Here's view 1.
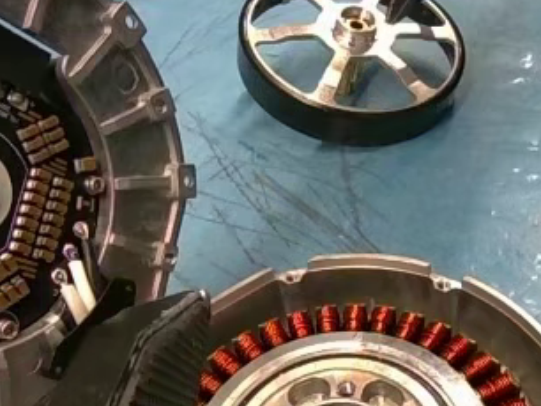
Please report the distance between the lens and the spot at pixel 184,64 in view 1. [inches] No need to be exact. 12 in.
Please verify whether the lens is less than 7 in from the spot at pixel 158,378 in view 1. Yes.
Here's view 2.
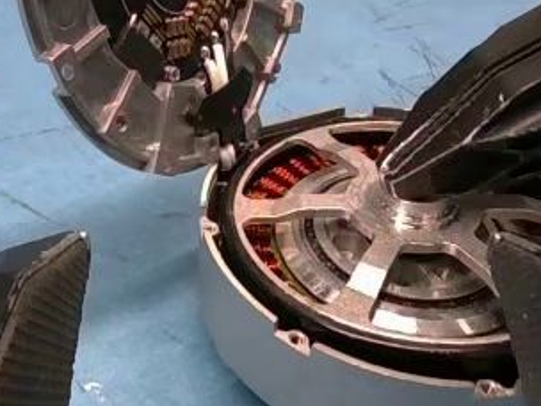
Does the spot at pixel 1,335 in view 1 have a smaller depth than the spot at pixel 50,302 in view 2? No.
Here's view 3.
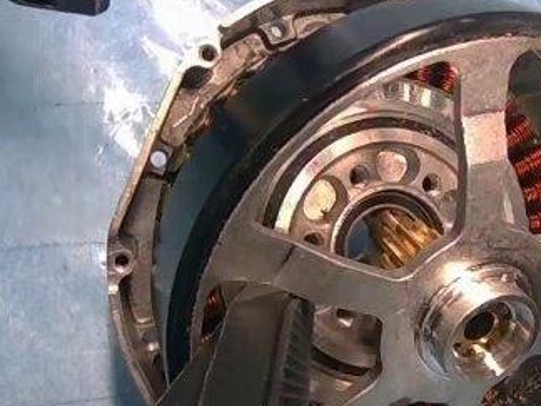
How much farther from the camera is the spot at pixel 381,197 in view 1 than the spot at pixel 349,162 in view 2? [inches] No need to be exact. 2 in.
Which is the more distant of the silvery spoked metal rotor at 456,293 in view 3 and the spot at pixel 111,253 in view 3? The spot at pixel 111,253 in view 3.
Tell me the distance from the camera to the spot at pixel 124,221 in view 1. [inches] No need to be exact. 6 in.
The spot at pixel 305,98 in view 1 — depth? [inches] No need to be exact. 9 in.
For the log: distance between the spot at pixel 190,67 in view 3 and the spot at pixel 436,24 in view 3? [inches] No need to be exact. 2 in.
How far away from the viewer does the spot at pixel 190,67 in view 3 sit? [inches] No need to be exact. 5 in.
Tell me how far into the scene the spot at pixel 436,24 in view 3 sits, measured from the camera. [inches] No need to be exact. 3 in.
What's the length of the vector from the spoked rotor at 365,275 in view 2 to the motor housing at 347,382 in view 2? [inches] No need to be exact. 1 in.
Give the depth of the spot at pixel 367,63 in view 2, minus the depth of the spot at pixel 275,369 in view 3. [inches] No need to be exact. 9 in.
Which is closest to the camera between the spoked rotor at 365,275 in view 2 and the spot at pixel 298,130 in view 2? The spoked rotor at 365,275 in view 2.
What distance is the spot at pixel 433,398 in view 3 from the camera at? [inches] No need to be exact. 4 in.
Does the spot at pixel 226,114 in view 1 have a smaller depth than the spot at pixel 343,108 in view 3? No.
